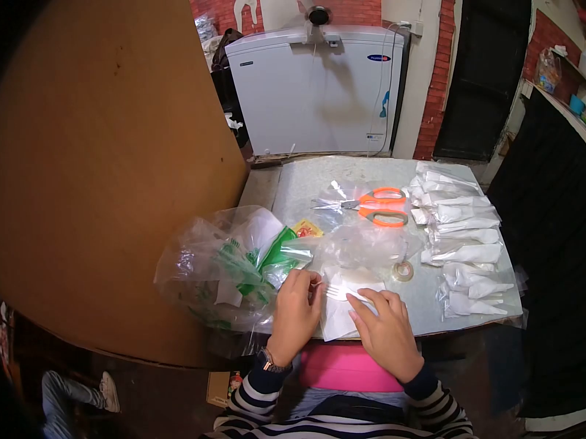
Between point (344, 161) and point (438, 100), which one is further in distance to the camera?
point (438, 100)

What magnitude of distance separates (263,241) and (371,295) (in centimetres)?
20.0

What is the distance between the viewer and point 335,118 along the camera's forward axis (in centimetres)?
123.3

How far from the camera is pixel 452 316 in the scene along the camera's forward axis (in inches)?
11.24

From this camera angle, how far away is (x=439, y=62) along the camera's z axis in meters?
0.607

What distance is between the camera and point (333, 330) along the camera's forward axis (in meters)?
0.314

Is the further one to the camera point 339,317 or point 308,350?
point 308,350

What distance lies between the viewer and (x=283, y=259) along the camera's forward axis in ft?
1.292

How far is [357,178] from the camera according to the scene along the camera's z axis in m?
0.516

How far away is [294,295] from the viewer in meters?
0.288

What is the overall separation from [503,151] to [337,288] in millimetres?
1325

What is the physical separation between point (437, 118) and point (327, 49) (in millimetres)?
635

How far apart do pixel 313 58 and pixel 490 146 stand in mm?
1120

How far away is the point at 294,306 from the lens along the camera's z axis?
0.285 m

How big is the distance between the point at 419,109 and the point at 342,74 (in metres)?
0.435

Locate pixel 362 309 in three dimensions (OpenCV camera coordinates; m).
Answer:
(0.101, 0.134, 0.302)

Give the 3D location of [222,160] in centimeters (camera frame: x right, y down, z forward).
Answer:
(-15.4, -12.7, 46.3)

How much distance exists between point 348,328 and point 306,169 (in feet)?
1.263

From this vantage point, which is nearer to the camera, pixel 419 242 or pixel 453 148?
pixel 419 242

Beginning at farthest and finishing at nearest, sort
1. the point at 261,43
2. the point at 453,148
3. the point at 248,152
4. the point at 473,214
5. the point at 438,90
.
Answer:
the point at 248,152
the point at 453,148
the point at 261,43
the point at 438,90
the point at 473,214

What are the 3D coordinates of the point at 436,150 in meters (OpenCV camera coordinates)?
(0.791, -0.389, 1.024)

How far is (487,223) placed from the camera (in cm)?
31.1

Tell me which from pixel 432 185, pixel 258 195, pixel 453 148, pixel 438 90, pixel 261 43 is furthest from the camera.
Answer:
pixel 453 148
